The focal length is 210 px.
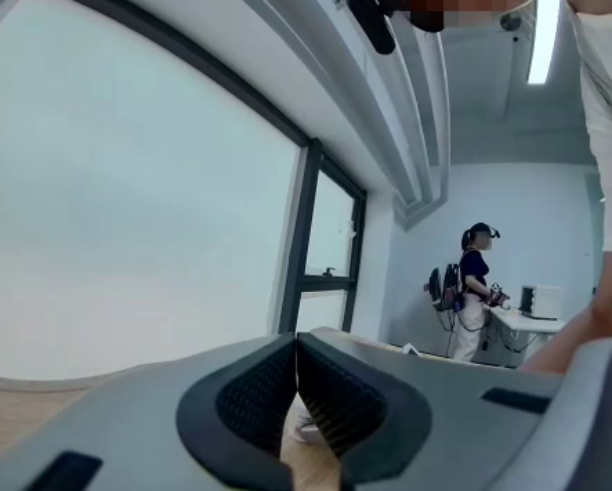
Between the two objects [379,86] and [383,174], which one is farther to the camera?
[383,174]

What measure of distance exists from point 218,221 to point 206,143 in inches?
13.39

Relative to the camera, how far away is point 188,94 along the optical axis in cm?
64.6

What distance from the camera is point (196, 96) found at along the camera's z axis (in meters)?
0.674

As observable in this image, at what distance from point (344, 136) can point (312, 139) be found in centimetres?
20.5

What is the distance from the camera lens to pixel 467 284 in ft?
5.451

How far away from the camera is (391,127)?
4.349 feet

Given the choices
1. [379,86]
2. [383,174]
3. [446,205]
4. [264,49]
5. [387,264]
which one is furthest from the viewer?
[446,205]

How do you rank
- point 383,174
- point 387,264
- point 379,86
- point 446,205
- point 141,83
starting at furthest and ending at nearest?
point 446,205 > point 387,264 > point 383,174 > point 379,86 > point 141,83

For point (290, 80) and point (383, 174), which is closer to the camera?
point (290, 80)

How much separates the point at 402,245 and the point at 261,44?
8.598 feet

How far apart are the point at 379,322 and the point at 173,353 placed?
1591 millimetres

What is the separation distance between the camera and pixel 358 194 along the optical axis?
185.1cm

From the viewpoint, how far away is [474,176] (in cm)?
225.3

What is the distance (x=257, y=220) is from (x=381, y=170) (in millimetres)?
1067

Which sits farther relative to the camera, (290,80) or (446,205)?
(446,205)

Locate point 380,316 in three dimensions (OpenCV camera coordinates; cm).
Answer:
(65.9, 62.6, 176.6)

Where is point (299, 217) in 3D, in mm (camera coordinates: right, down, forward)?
(-39, -160, 1199)

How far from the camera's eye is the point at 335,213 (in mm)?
1632

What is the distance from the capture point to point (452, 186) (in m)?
2.413

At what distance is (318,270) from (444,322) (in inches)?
73.97

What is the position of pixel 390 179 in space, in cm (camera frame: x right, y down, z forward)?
(76.6, -59.1, 176.8)

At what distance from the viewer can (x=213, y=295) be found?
33.39 inches
